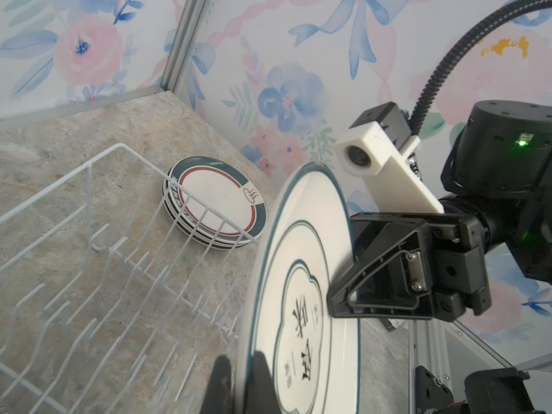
[request] depth from camera for point column 267, row 170
No need to be exact.
[reply] Maybe 75 cm.
[request] Along the viewing direction, how far away is point column 330, row 11? No need to be exact.
[reply] I'd estimate 57 cm.
[request] Is point column 453, row 355 or is point column 155, row 124 the farther one from the camera?
[reply] It would be point column 453, row 355.
[request] Which one is deeper in the image, point column 328, row 215 or point column 215, row 196?
[reply] Point column 215, row 196 is deeper.
[request] camera to point column 300, row 274 distance pls
No need to be exact.
[reply] 16 cm or so.
